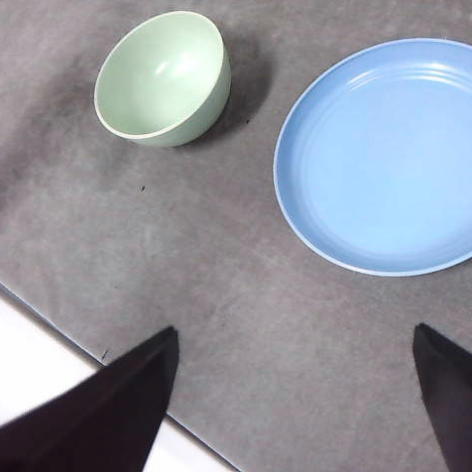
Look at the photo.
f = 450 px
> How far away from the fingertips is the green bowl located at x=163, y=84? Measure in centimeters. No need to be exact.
The green bowl located at x=163, y=84 is 41 cm away.
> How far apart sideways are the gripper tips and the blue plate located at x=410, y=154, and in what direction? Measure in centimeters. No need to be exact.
Approximately 9 cm to the right.
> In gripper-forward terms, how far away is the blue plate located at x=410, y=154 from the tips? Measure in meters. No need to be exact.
0.25 m along the approach axis.
